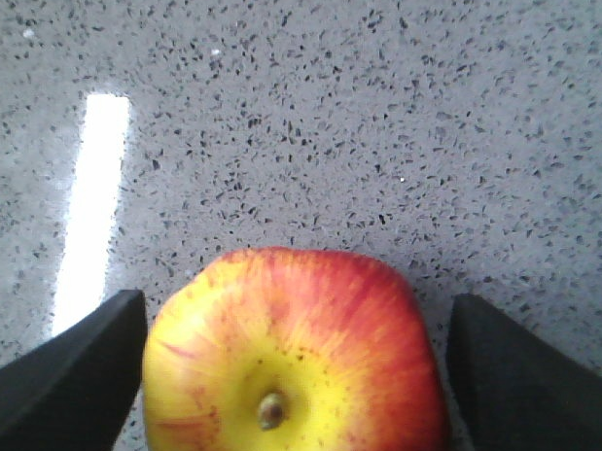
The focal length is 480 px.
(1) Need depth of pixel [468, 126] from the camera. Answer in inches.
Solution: 6 inches.
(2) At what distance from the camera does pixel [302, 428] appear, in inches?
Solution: Looks like 4 inches.
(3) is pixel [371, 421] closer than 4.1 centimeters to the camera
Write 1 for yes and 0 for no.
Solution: 0
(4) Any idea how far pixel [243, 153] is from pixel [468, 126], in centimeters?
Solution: approx 7 centimeters
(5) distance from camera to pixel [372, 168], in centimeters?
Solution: The camera is 15 centimeters from pixel [372, 168].
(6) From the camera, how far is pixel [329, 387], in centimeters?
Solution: 9 centimeters, roughly.
